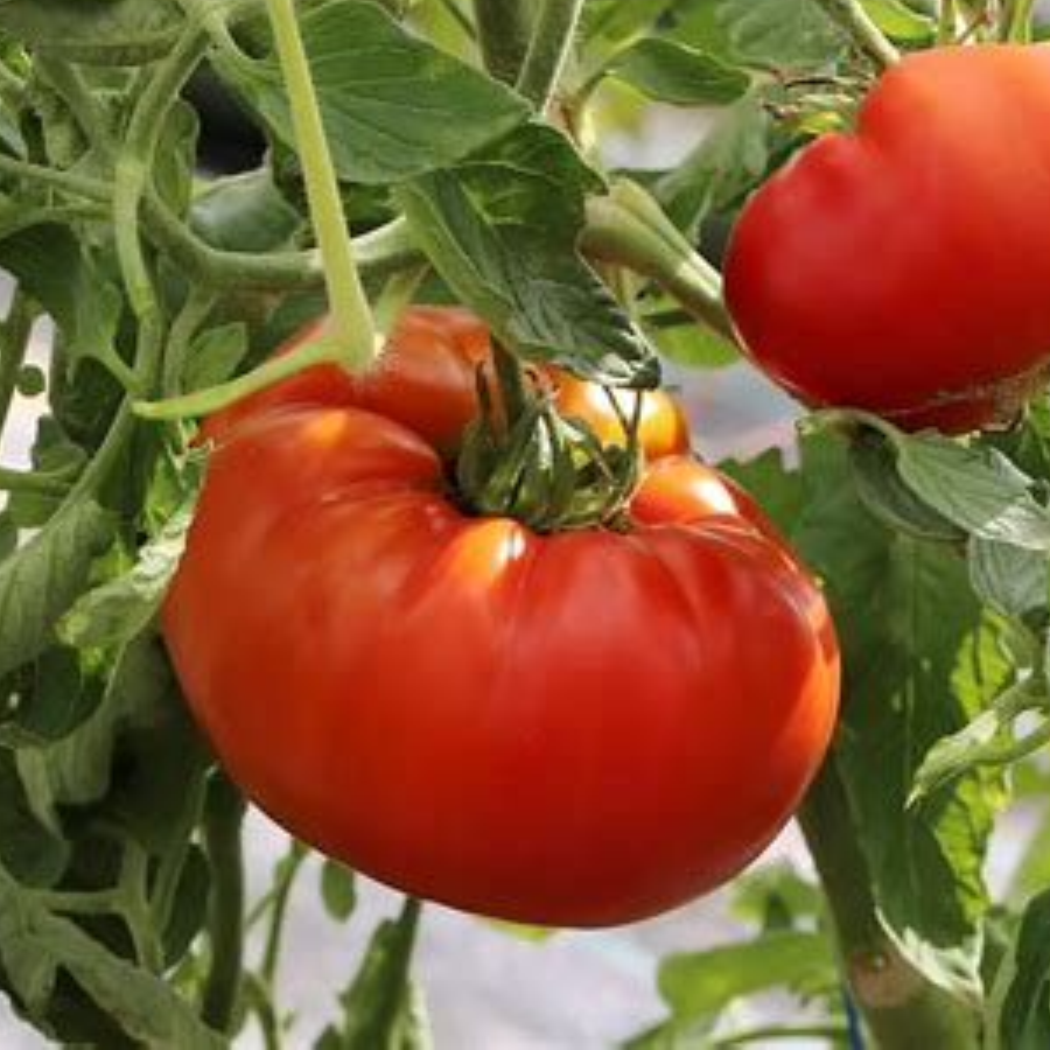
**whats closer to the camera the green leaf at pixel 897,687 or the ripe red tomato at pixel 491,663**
ripe red tomato

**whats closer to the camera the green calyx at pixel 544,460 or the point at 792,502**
green calyx at pixel 544,460

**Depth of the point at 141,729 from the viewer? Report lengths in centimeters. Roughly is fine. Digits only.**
64

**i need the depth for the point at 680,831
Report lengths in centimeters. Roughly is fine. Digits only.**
54

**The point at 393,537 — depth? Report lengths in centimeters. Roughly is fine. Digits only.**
54

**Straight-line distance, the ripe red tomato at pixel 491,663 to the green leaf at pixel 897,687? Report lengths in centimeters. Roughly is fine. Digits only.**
13

